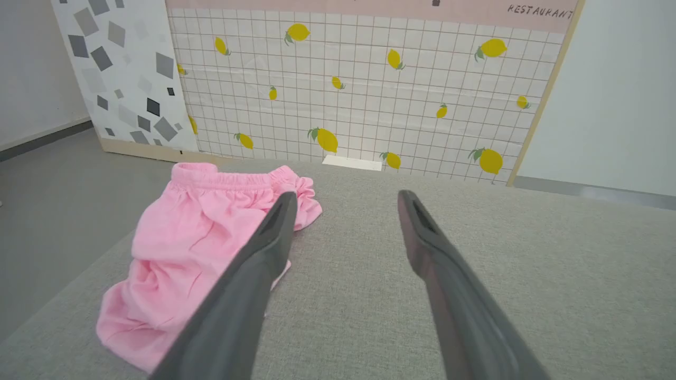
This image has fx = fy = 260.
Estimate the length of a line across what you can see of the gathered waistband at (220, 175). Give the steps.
Actual size ≈ 13.9 cm
Edges: (171, 174), (294, 179)
Apparent size = √((294 - 171)² + (179 - 174)²) = 123 px
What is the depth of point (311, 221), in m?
0.32
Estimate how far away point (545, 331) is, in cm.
21.0
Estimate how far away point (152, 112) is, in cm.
107.2
